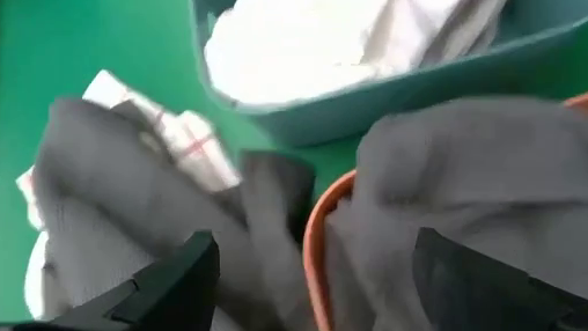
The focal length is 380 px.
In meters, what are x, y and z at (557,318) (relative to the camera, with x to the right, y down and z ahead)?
(0.041, 0.024, 0.058)

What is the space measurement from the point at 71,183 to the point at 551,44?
0.37 metres

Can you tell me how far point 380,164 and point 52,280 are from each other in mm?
276

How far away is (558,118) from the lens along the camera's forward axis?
0.20m

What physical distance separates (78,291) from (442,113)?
0.27 metres

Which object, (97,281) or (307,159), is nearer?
(97,281)

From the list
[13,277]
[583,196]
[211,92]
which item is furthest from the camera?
[13,277]

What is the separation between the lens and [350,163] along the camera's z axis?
349 mm

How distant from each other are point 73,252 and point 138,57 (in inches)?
10.48

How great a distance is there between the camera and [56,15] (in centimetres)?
50.9

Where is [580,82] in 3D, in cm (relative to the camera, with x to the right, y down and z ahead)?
(24.8, -7.1, 33.5)

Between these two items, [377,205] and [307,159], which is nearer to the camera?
[377,205]

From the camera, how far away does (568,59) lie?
1.124 ft

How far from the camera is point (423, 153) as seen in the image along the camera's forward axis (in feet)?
0.69

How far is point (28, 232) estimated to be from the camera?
411 mm

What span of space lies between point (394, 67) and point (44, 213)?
29.3 cm

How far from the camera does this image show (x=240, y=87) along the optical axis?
10.89 inches

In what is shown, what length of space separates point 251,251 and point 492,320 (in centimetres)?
23.7

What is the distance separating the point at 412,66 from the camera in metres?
0.24

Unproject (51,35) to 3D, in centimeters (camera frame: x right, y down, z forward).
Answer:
(-32.8, -17.6, 49.9)

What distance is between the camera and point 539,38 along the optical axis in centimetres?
22.9

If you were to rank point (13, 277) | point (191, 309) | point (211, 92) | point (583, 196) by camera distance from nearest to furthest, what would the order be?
point (191, 309)
point (583, 196)
point (211, 92)
point (13, 277)

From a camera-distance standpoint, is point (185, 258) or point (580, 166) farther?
point (580, 166)
